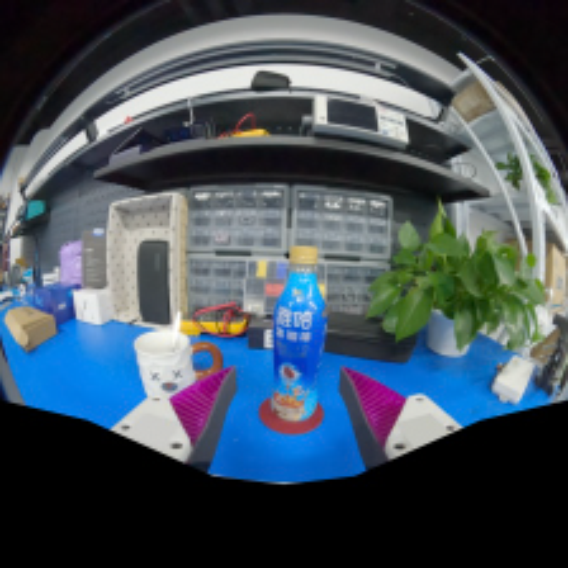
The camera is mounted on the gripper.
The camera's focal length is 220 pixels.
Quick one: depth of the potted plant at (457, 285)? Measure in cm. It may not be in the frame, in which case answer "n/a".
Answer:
34.7 cm.
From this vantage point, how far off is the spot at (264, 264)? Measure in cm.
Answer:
53.5 cm.
